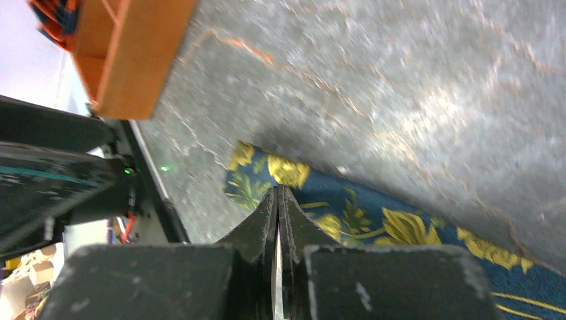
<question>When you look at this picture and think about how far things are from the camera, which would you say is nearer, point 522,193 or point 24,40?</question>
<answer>point 522,193</answer>
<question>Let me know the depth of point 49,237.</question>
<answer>9 inches</answer>
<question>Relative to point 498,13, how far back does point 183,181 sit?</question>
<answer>6 inches</answer>
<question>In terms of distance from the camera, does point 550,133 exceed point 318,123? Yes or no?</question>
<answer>no</answer>
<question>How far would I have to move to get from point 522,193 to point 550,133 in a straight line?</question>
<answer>1 inch</answer>
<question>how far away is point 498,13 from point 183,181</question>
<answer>9 inches</answer>
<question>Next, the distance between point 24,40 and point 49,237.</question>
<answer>14 inches</answer>
